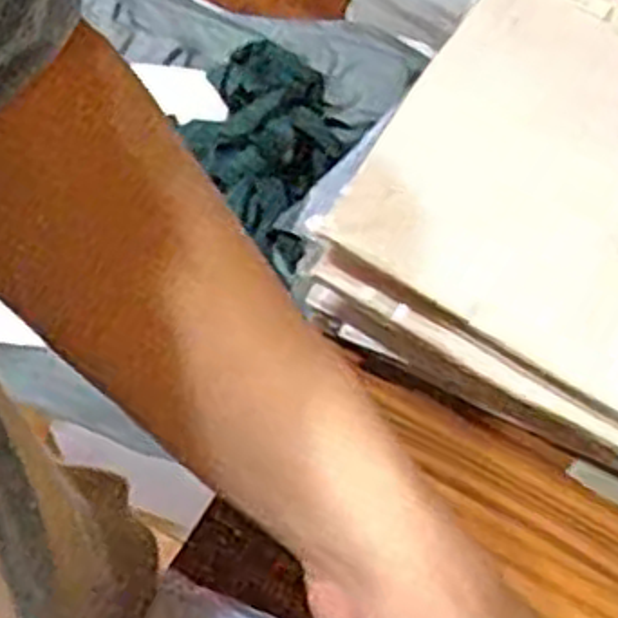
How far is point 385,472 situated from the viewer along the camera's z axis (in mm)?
354

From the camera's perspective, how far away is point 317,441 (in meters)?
0.352

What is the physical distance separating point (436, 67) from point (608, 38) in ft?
0.284

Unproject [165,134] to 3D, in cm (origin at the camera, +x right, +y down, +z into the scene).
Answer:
(-5.2, -6.3, 38.1)

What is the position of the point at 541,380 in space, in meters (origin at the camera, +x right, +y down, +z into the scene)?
(0.097, 0.029, 0.458)

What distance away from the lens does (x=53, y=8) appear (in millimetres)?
353

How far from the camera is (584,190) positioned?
469mm

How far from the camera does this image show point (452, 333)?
0.472 metres

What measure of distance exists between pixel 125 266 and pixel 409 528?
0.414 feet

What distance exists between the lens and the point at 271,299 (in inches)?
14.62

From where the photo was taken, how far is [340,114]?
0.896 m

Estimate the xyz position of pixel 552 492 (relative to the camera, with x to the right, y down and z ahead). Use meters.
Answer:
(0.114, 0.085, 0.520)

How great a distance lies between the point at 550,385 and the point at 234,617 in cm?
16.5

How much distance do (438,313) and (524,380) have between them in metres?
0.046

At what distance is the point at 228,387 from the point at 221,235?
2.10 inches

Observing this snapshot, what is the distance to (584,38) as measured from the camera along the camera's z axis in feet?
1.646

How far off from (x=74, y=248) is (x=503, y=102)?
0.713ft

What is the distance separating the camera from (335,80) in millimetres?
906
